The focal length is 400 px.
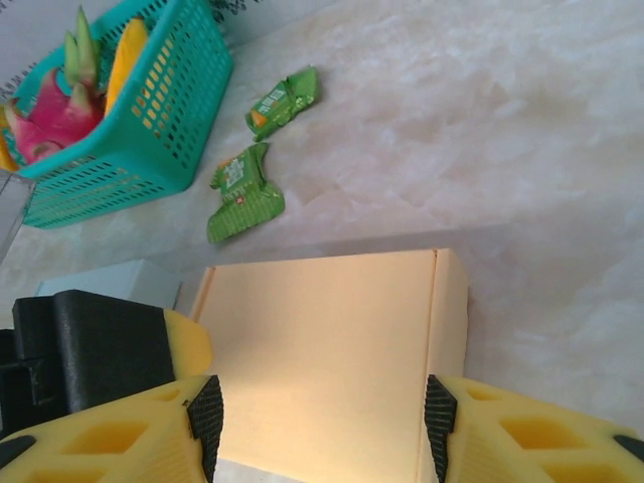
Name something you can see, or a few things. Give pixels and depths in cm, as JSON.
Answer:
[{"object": "snack packets", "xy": [246, 193], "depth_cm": 31.7}]

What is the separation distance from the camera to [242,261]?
0.301 metres

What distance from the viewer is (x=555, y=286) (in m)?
0.183

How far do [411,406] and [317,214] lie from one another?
0.532ft

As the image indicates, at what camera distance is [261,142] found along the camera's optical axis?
1.184 ft

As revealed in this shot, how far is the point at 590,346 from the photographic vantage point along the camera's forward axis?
0.165m

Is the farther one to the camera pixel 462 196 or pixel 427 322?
pixel 462 196

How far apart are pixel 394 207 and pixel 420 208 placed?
17 millimetres

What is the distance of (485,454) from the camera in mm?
62

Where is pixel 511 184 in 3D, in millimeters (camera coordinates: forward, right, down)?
(218, 105, -34)

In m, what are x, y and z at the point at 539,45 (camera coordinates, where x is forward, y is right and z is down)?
(0.253, 0.141, -0.129)

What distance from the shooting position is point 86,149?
291 mm

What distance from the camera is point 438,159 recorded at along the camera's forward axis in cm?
25.2

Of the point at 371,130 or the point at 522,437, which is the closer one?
the point at 522,437

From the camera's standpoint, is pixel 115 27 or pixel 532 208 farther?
pixel 115 27

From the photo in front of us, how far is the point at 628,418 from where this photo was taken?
0.149m

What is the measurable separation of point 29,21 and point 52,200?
0.286 metres

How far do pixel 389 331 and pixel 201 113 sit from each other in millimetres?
329
